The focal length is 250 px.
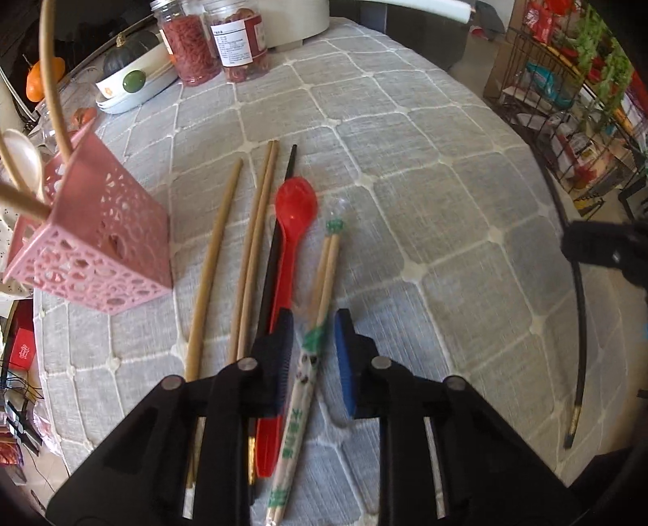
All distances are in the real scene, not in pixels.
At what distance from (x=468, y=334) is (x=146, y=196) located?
8.79 inches

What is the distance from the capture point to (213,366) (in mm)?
124

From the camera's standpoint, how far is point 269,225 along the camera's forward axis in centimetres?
15.5

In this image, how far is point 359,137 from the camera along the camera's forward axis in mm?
181

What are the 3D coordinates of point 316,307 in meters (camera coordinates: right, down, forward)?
(0.002, 0.028, 0.130)

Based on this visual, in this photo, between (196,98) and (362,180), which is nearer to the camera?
(362,180)

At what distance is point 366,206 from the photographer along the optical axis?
156mm

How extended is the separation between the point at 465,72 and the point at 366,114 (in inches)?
44.82

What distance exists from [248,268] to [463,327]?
0.426ft

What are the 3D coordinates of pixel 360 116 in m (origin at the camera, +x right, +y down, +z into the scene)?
(0.042, -0.121, 0.192)

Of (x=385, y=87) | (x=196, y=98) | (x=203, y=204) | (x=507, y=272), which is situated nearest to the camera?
(x=507, y=272)

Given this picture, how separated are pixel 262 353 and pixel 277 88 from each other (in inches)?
9.96

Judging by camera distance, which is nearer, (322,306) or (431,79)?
(322,306)

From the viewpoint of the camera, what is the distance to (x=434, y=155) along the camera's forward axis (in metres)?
0.169

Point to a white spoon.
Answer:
[24, 158]

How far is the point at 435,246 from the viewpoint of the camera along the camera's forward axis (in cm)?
14.1

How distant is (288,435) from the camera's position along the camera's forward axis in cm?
10.5

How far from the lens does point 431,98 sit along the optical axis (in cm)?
19.8
